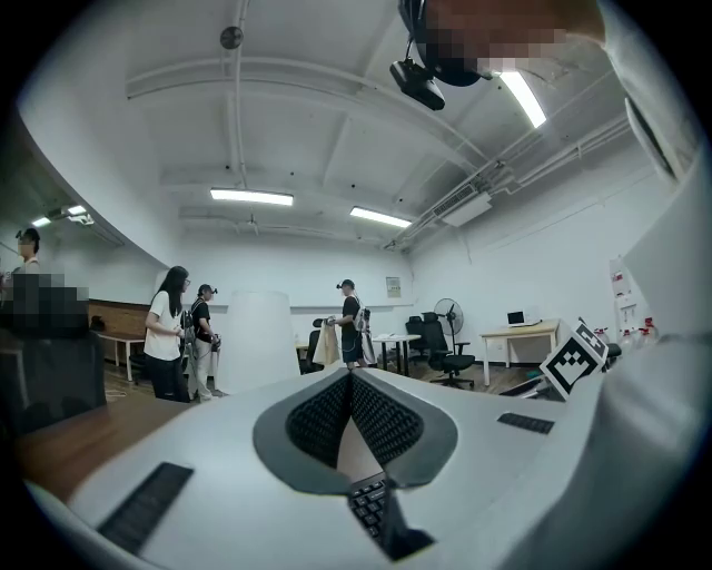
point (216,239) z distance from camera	304.9 centimetres
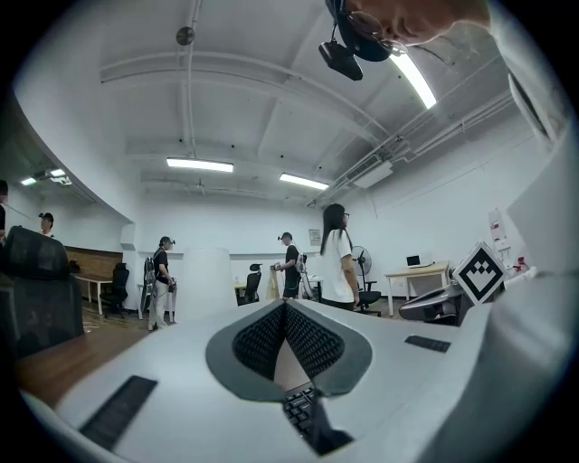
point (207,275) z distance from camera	27.7 centimetres
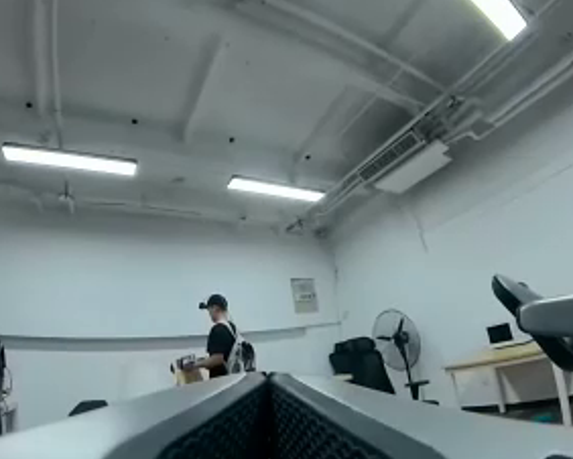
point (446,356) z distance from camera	357.6 centimetres
